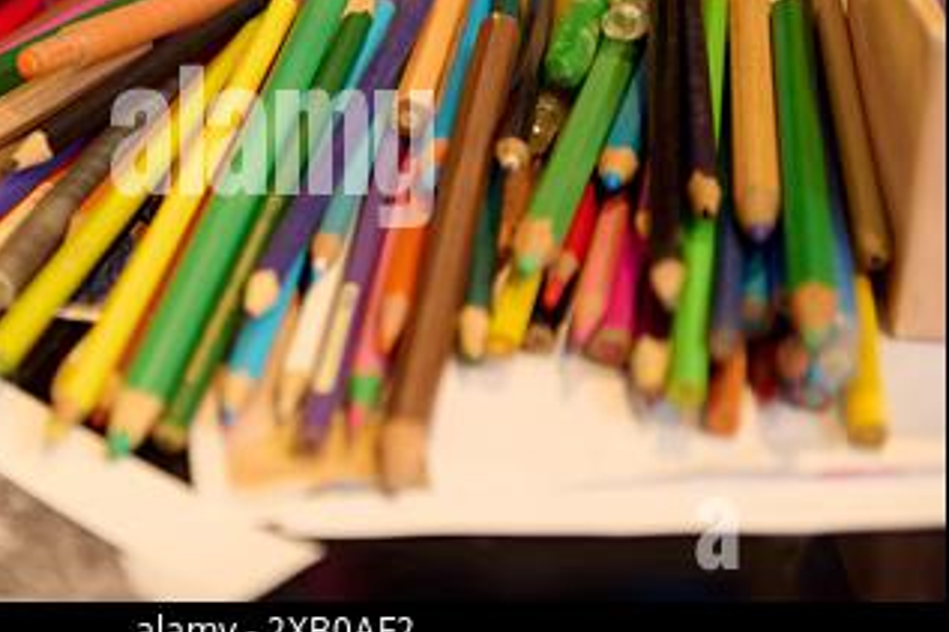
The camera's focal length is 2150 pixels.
> Distance of the colored pencil at pixel (450, 256) from the lens?
58.0 cm
> Which of the orange colored pencil at pixel (160, 13) and the green colored pencil at pixel (223, 223) is at the front, depth-wise?
the green colored pencil
> Checking: how far is the green colored pencil at pixel (223, 223) from the orange colored pencil at pixel (160, 13)?
11.9 cm
> Depth to the purple colored pencil at pixel (333, 154), please.
62.8 cm
